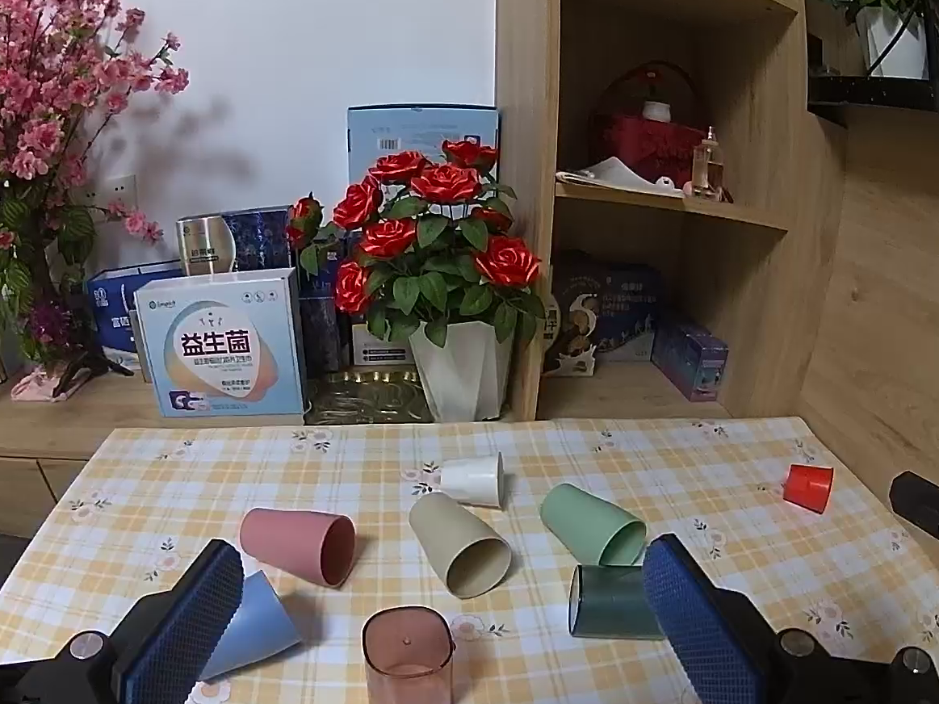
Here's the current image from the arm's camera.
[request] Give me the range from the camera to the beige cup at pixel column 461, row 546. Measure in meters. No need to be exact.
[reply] 0.43 meters
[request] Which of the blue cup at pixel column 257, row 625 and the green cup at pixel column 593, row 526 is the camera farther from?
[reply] the green cup
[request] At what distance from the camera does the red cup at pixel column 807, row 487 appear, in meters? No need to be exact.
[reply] 0.53 meters
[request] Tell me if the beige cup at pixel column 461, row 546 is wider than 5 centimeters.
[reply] yes
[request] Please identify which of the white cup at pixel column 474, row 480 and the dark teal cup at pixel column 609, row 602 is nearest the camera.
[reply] the dark teal cup
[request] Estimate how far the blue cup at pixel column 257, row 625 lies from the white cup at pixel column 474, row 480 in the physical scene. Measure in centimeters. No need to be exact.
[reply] 28 centimeters
